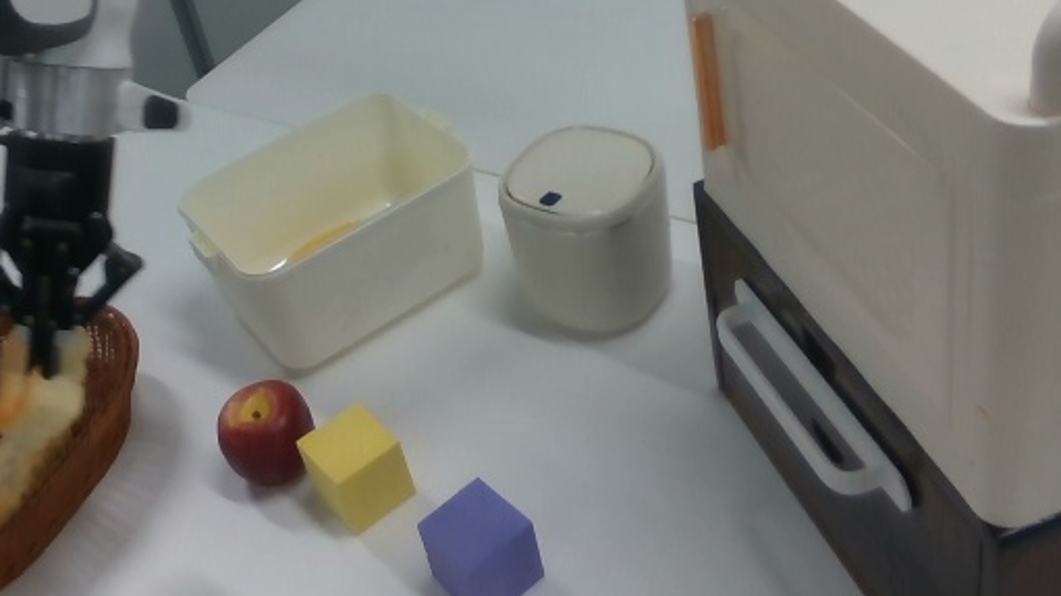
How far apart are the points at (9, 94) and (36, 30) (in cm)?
9.2
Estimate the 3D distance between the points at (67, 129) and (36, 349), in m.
0.169
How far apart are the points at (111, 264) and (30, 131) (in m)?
0.111
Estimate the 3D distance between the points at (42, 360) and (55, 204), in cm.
12.7
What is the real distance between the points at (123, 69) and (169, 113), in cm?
5.1
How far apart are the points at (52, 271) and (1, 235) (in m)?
0.046
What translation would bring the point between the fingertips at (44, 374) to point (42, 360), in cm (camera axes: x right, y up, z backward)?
-0.1, 1.1, 0.3
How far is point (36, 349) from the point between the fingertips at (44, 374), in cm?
2.4
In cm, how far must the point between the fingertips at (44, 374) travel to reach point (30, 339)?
3.0
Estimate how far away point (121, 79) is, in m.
0.879
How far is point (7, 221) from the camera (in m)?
0.895
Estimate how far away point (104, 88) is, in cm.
86.5
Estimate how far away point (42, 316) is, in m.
0.908
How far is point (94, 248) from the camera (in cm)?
89.2
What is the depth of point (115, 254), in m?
0.898
